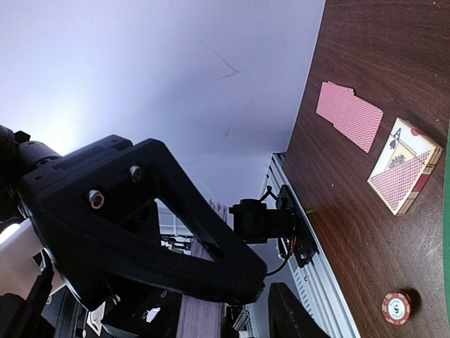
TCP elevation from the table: 22.5 centimeters
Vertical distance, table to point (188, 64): 25.3 centimeters
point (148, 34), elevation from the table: 34.9 centimeters
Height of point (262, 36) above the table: 10.2 centimeters
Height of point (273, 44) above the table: 7.5 centimeters
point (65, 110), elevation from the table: 56.8 centimeters
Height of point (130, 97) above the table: 38.5 centimeters
